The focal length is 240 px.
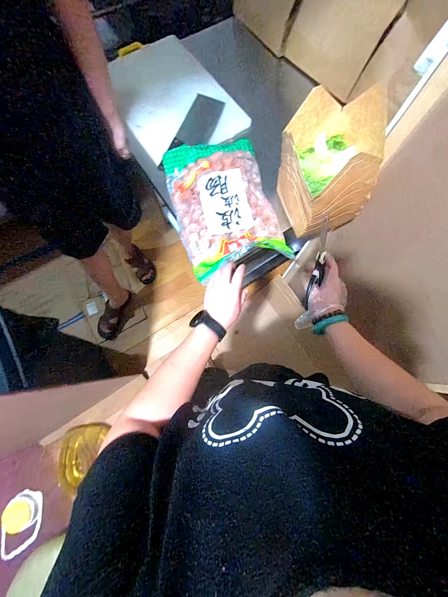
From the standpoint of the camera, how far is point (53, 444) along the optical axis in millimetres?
1053

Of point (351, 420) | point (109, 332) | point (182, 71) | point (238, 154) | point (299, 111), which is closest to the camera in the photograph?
point (351, 420)

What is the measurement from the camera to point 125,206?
3.532 ft

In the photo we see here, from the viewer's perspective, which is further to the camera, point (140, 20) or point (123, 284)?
point (123, 284)

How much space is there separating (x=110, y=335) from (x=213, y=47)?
1.37 metres

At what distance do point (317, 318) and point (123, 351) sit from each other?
1.24 metres

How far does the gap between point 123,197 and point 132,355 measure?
87.9 cm

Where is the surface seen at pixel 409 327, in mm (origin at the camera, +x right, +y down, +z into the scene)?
(556, 86, 718)

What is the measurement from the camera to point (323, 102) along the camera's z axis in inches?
19.54

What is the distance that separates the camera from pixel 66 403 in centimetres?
113.5

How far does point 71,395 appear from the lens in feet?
3.84

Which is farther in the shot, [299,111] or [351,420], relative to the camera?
[299,111]

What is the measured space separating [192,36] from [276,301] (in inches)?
44.52

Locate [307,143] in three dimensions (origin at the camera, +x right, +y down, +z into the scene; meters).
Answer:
(0.194, -0.362, 0.559)

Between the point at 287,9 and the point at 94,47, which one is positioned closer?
the point at 94,47

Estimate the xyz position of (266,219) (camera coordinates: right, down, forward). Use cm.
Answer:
(10.5, -19.6, 58.9)

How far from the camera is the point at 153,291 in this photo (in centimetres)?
144.7

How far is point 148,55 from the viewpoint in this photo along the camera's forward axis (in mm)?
824

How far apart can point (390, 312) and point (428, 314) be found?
0.351ft

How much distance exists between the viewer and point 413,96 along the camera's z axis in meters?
0.39

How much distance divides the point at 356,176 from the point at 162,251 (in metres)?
1.13

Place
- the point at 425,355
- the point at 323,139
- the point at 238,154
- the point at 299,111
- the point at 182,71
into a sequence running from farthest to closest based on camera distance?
the point at 182,71 → the point at 425,355 → the point at 238,154 → the point at 323,139 → the point at 299,111

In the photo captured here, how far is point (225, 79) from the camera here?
36.81 inches
